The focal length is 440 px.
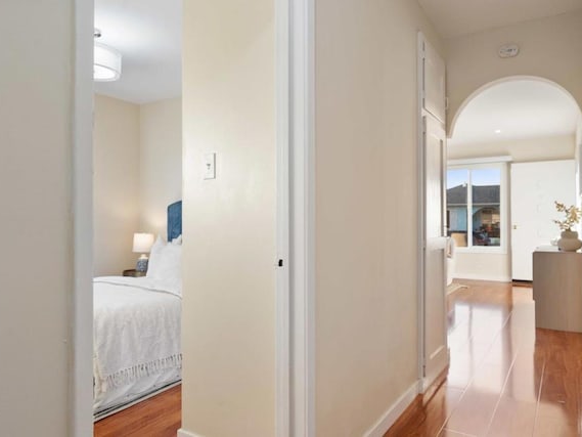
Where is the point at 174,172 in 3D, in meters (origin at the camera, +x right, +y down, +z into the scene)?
(-1.34, -0.53, 5.04)

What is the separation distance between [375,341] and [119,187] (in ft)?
12.6

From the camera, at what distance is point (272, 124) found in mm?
1849

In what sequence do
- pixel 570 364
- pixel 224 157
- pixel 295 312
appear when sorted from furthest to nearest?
pixel 570 364 → pixel 224 157 → pixel 295 312

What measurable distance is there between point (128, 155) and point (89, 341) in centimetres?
465

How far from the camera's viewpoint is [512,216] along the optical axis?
816 centimetres

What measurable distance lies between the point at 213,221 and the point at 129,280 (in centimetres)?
202

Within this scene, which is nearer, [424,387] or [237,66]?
[237,66]

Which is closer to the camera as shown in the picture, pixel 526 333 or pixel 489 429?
pixel 489 429

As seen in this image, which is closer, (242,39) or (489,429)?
(242,39)

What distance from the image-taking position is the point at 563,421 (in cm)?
247

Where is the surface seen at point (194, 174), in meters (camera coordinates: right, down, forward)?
(-0.47, -0.21, 2.12)

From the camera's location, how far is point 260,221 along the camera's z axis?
188cm

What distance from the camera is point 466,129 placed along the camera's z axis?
23.7 feet

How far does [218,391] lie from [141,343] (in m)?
1.12

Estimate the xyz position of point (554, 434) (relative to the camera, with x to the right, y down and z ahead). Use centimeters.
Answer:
(139, 113, 232)

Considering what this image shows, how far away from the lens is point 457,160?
869 cm

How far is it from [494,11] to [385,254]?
2.05m

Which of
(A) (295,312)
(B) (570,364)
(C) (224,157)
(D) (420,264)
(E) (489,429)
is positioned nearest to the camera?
(A) (295,312)

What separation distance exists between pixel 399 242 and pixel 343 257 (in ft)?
2.48

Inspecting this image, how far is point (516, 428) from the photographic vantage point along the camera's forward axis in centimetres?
238

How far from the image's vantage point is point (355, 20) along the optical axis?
6.80 ft

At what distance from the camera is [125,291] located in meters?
3.31
